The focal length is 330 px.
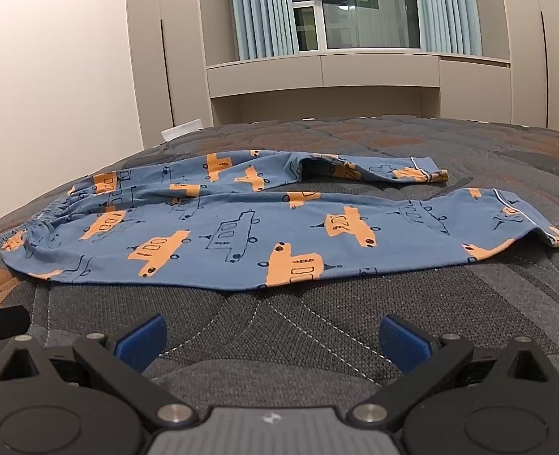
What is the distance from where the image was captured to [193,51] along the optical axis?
178.0 centimetres

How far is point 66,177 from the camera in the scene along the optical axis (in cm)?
146.7

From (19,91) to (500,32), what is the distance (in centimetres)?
264.1

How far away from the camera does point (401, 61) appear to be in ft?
5.177

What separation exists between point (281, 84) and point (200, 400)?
1.862 meters

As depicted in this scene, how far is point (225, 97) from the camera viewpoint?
204.0 centimetres

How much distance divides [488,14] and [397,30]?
84.7cm

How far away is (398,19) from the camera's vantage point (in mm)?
2186

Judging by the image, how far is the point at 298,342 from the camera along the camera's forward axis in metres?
0.186

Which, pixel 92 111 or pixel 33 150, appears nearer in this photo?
pixel 33 150

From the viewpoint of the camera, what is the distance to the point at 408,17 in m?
2.155

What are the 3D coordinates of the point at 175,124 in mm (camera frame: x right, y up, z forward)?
(-658, 659, 1980)

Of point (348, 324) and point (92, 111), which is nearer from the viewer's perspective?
point (348, 324)

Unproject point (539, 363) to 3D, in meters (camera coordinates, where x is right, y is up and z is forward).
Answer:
(0.070, -0.035, 0.063)

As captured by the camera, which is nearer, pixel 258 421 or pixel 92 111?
pixel 258 421

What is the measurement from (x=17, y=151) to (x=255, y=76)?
1.340 m

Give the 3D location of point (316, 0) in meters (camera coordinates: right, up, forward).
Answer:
(0.286, 1.702, 2.066)

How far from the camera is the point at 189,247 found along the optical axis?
31.2cm

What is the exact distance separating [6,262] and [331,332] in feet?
1.222

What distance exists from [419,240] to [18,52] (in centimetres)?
179.0

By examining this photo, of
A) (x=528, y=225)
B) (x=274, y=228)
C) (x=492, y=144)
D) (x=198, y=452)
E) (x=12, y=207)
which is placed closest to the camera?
(x=198, y=452)

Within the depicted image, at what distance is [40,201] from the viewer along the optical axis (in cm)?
59.3

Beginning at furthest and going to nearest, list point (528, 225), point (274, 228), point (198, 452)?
point (274, 228)
point (528, 225)
point (198, 452)
